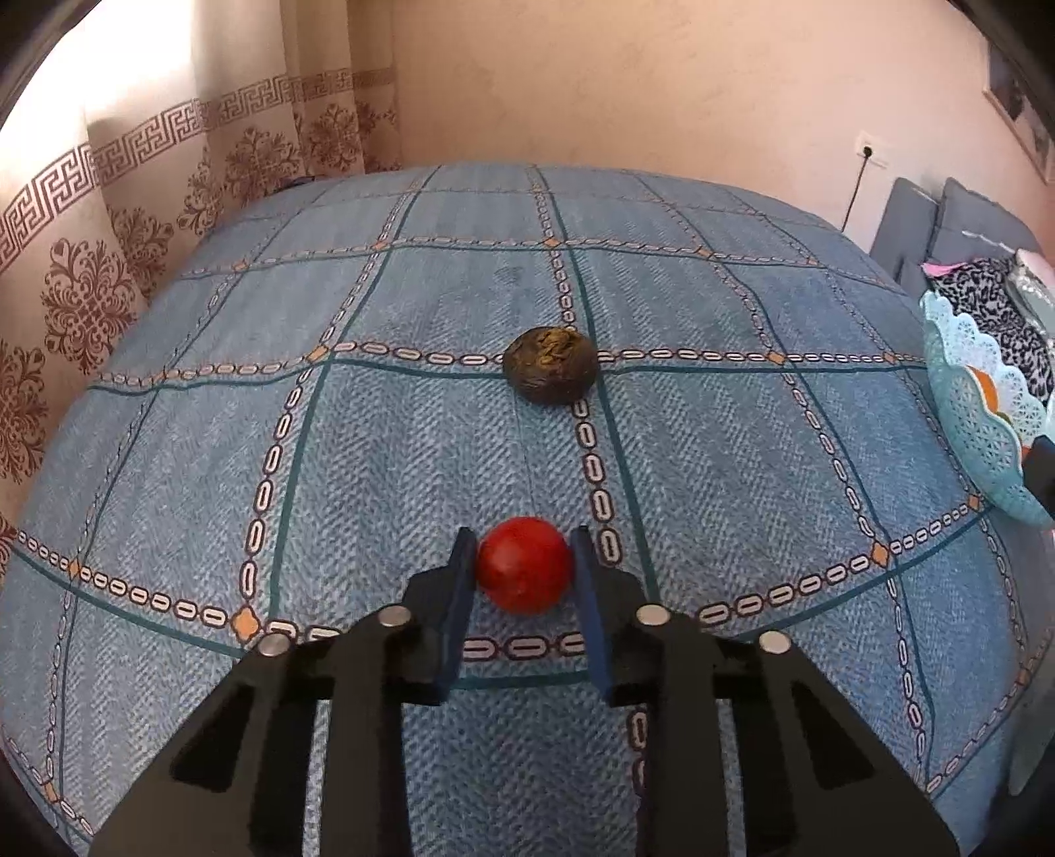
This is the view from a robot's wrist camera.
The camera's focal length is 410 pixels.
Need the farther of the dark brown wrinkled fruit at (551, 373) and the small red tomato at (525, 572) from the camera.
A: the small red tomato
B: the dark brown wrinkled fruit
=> B
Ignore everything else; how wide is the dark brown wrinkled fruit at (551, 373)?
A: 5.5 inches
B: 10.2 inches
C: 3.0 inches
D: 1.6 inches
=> D
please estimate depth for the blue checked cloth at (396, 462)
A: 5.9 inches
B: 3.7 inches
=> A
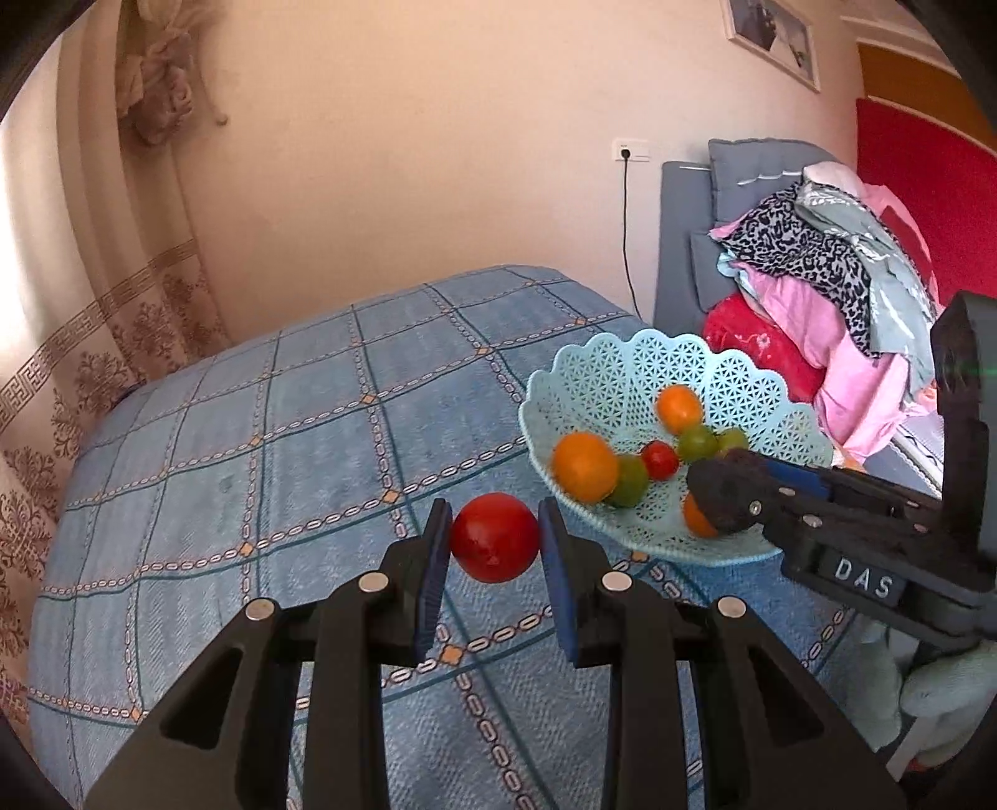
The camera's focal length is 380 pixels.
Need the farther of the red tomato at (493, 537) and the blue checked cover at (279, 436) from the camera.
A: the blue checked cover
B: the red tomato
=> A
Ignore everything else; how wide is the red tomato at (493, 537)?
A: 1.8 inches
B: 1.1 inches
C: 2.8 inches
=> B
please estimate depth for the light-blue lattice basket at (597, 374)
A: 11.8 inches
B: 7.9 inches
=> A
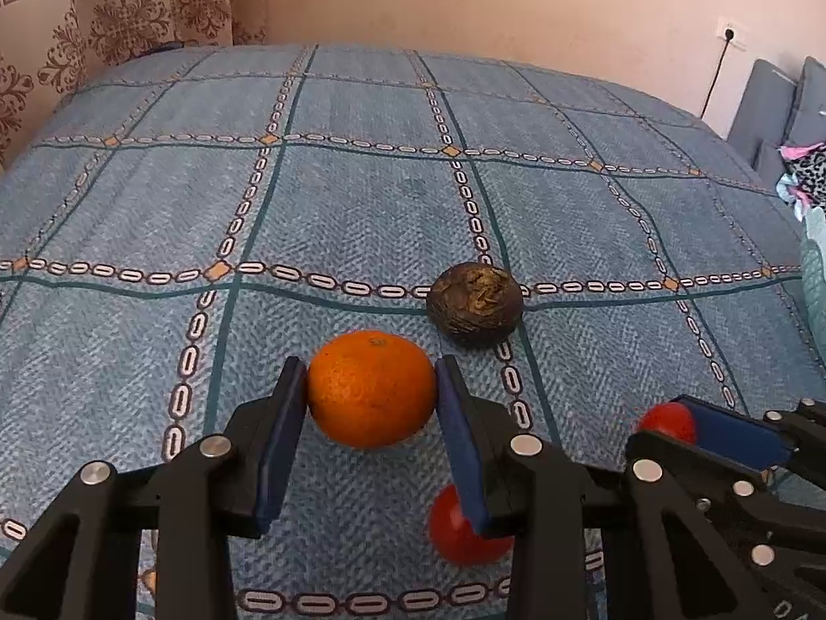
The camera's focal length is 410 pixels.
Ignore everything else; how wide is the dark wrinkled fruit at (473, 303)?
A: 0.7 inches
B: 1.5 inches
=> B
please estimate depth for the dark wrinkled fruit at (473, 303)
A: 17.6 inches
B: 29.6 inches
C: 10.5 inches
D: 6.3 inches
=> D
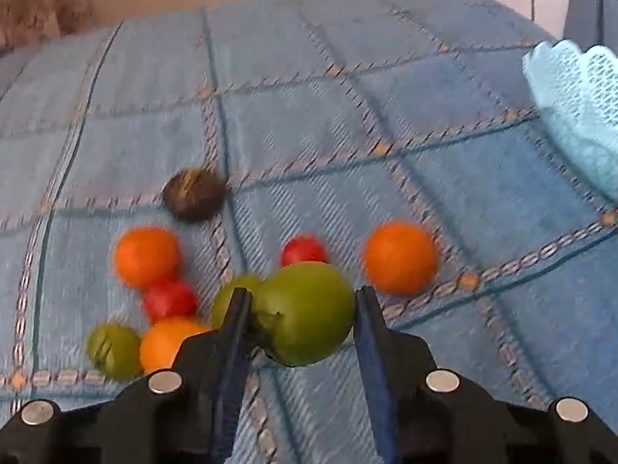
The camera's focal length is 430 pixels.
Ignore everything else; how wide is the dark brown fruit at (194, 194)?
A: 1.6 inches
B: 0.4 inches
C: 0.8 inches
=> A
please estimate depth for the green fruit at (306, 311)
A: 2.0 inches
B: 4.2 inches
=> B
